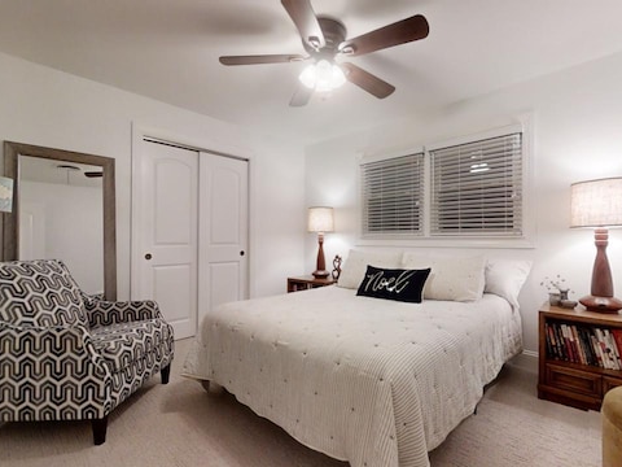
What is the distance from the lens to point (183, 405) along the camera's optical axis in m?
2.18

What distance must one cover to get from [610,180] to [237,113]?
3303 mm

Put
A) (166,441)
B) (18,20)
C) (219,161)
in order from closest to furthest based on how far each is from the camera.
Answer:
(166,441) < (18,20) < (219,161)

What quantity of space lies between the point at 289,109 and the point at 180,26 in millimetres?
1442

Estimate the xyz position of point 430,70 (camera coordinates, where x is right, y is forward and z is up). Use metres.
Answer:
(0.97, 2.59, 1.31)

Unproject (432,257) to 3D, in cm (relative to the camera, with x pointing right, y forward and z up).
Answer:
(105, 279, -21)

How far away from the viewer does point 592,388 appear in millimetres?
2016

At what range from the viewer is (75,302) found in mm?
2370

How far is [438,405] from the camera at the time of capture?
141 cm

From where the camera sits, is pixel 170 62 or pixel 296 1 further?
pixel 170 62

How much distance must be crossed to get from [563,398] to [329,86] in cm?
259

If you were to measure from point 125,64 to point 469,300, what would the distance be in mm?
3225

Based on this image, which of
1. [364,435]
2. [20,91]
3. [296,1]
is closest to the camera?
[364,435]

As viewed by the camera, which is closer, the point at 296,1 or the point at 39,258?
the point at 296,1

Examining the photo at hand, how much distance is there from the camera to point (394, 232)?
369 cm

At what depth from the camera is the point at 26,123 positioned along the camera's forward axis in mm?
2652

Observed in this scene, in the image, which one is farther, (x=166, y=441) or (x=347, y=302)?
(x=347, y=302)

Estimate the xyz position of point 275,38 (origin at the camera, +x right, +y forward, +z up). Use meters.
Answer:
(-0.24, 2.25, 1.34)

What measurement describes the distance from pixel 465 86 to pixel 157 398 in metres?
3.49

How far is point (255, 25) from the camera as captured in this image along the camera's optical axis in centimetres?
212

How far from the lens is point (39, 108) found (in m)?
2.70

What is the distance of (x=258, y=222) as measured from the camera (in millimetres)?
4212

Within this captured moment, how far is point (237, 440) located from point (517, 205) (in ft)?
9.15
